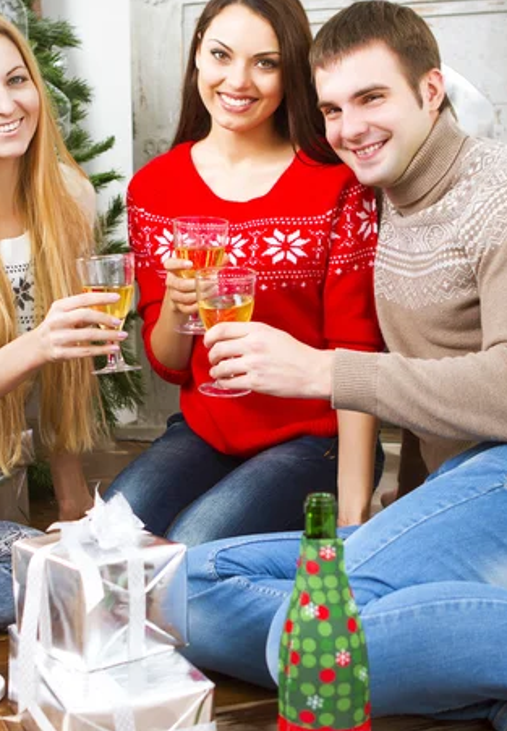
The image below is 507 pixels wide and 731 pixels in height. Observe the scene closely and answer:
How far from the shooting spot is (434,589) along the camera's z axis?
158cm

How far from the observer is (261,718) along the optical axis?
1.73 m

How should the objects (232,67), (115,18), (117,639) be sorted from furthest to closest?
(115,18), (232,67), (117,639)

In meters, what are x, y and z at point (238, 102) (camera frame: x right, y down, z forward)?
(-0.03, -0.51, 2.26)

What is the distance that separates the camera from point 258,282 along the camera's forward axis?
7.50ft

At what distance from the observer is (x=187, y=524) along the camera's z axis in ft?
7.04

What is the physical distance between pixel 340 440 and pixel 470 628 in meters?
0.71

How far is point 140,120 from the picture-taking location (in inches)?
167

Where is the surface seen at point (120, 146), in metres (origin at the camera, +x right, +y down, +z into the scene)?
(-0.53, -0.88, 4.68)

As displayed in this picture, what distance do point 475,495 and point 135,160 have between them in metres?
2.82

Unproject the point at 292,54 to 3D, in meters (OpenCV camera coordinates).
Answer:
(0.07, -0.60, 2.24)

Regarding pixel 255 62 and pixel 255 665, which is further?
pixel 255 62

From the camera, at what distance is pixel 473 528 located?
171 cm

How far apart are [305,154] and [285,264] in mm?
235

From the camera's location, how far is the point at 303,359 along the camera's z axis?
180 centimetres

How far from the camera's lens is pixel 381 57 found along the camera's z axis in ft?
6.34

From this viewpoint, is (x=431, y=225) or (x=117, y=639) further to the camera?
(x=431, y=225)

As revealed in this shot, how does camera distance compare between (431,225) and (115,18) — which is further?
(115,18)

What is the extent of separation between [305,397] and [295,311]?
489mm

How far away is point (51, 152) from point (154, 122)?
76.7 inches

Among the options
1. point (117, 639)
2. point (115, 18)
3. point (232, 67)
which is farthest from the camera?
point (115, 18)

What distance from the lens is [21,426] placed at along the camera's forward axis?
233cm
